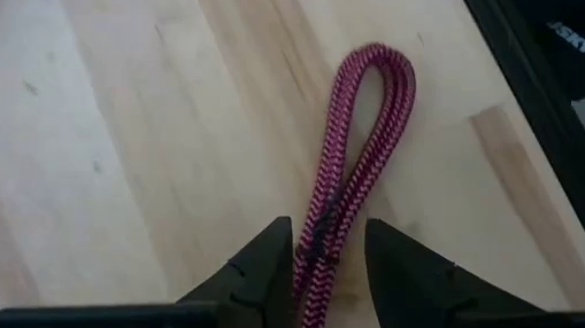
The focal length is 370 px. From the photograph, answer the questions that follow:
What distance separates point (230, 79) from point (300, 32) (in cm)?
3.3

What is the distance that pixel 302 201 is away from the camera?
0.135 metres

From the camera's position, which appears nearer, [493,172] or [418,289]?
[418,289]

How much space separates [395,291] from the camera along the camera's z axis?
8.3cm

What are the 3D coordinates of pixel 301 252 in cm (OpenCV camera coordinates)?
(0.3, 3.0, 12.6)

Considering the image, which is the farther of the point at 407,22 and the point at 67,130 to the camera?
the point at 407,22

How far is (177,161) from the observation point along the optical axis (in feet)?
0.429

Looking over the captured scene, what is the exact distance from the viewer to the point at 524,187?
0.487 feet

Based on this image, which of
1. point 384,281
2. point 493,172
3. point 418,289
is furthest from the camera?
point 493,172

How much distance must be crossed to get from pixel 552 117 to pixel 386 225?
10.0 cm

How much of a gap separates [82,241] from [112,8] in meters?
0.083

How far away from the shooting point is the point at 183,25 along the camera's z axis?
13.8 centimetres

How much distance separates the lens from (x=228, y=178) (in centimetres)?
13.2

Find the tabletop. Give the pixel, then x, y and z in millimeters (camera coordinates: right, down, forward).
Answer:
(101, 165), at (-65, 1, 127)

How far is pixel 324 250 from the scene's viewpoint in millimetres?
125

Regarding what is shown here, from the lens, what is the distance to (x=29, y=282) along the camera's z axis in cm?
11.8

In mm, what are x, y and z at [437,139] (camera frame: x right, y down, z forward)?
(57, -10, 146)

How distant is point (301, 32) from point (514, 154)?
0.099m
